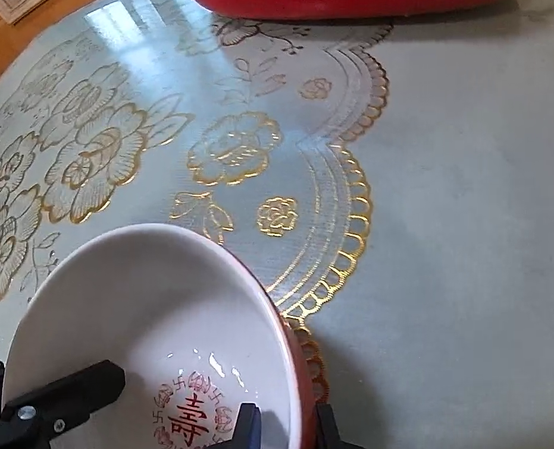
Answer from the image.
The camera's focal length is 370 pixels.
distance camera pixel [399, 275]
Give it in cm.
13.9 cm.
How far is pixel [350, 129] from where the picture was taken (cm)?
18.5 cm.
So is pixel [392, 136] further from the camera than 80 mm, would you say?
Yes.
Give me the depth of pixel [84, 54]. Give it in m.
0.392 m.
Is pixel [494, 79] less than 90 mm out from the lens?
No.
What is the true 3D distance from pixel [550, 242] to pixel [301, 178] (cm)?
11.9 cm.
